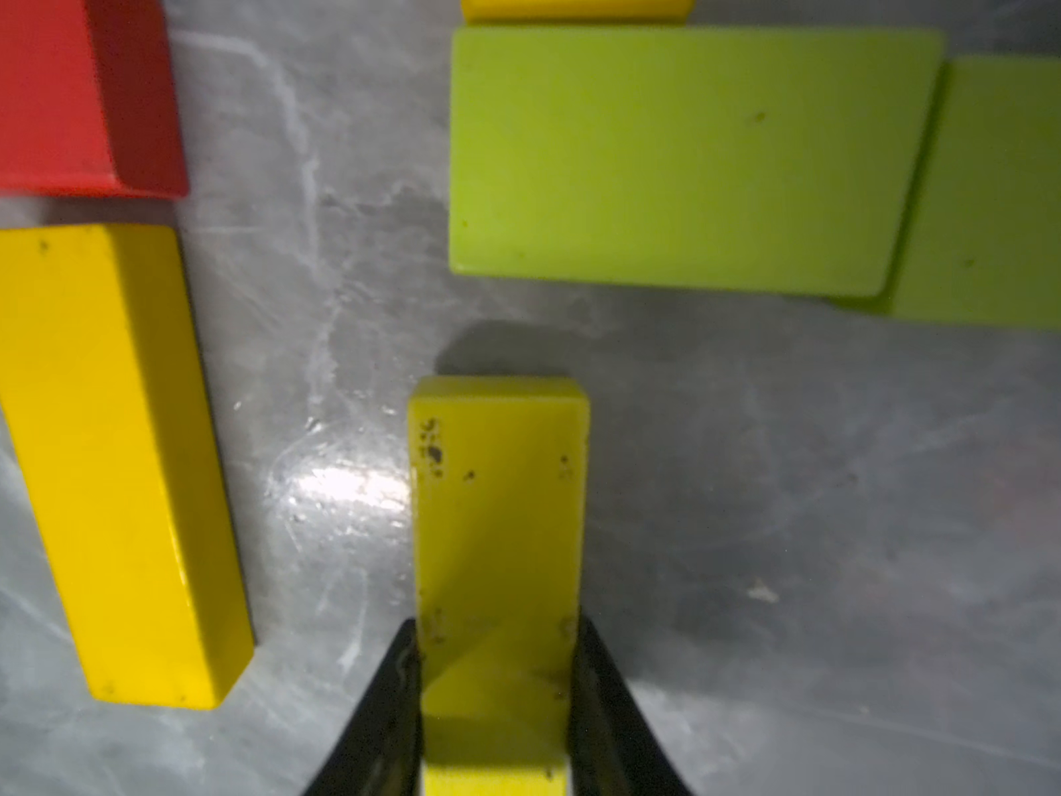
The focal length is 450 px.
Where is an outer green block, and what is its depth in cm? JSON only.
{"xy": [660, 156], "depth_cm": 5.8}
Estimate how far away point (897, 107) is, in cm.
5.4
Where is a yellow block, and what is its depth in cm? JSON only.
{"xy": [76, 294], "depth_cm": 7.2}
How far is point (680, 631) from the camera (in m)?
0.093
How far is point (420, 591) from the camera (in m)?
0.075
